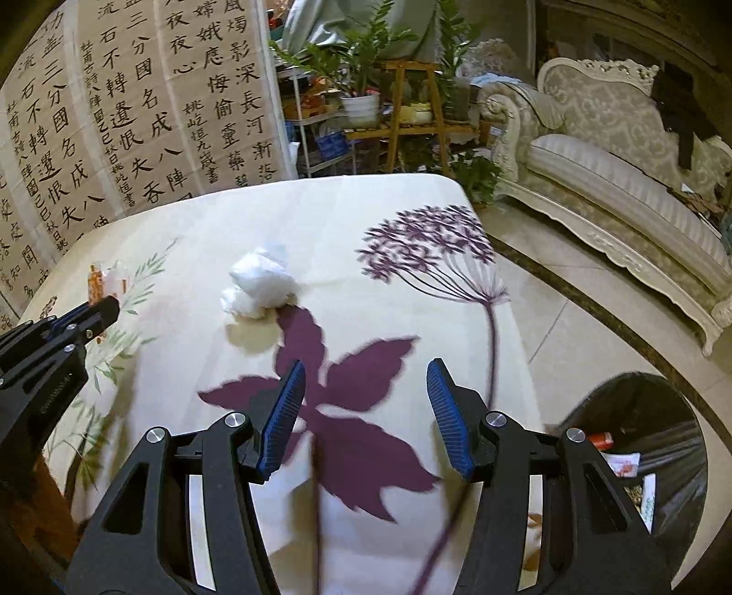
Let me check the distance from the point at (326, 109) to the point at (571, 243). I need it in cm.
~136.4 centimetres

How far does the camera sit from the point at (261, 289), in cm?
Looks like 16.1 centimetres.

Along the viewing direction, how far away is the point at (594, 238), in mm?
Around 1011 millimetres.

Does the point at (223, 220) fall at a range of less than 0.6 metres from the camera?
yes

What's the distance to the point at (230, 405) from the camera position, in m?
Somewhere near 0.136 metres.

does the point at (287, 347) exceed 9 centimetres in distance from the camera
yes

